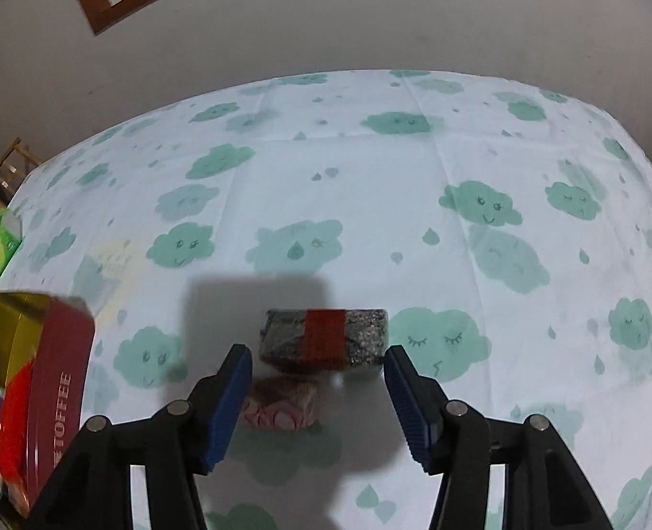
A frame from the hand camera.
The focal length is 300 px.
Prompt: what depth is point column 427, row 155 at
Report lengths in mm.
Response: About 234 mm.

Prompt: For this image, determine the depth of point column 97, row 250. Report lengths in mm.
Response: It's 231 mm away.

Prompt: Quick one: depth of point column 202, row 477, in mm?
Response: Looks like 128 mm.

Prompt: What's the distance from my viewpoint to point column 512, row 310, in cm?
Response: About 15.7 cm.

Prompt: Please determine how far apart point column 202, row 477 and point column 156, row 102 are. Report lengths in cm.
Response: roughly 129.2 cm

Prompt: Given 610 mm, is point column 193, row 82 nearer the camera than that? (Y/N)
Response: N

